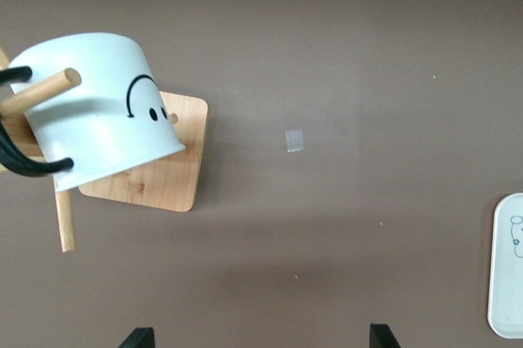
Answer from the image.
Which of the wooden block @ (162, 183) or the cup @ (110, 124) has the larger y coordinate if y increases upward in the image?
the cup
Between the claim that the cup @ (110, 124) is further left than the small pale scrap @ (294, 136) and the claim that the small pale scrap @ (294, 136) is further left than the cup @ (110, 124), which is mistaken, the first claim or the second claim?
the second claim
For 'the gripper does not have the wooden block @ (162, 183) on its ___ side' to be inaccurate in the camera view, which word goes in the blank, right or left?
left
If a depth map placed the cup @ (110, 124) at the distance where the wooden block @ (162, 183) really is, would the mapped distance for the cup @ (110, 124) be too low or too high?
too high
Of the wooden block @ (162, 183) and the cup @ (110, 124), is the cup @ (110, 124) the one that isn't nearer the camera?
no
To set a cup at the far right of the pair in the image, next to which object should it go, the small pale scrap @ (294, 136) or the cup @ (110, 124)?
the small pale scrap
